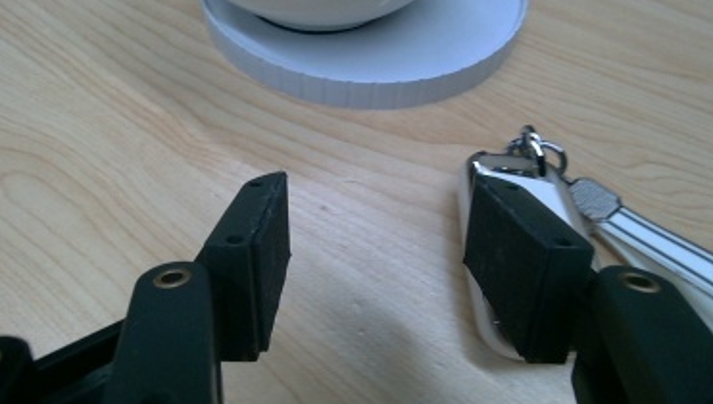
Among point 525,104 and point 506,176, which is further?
point 525,104

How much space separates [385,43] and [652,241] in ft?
0.425

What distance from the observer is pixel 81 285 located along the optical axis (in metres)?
0.135

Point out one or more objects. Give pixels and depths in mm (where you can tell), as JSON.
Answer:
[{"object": "small metal clasp", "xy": [535, 143], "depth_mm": 157}, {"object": "white key fob", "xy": [491, 166]}]

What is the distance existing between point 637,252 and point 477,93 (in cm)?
9.1

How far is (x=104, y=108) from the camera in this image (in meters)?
0.173

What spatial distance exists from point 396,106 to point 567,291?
123 mm

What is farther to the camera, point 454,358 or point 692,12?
point 692,12

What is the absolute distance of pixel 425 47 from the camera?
186 mm

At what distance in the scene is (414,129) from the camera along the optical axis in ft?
0.585

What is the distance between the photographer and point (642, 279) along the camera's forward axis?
0.070 meters

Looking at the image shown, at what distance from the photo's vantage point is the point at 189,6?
212 mm

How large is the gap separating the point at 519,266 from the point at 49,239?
151 millimetres

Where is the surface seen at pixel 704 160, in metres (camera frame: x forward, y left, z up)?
(0.181, -0.149, 0.018)

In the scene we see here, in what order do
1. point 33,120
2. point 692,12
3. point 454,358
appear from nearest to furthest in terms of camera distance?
point 454,358 < point 33,120 < point 692,12

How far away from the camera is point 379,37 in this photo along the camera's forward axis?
0.187 m

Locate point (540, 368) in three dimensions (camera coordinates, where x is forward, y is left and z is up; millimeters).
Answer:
(132, -57, -52)

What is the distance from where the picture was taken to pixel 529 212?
84 millimetres
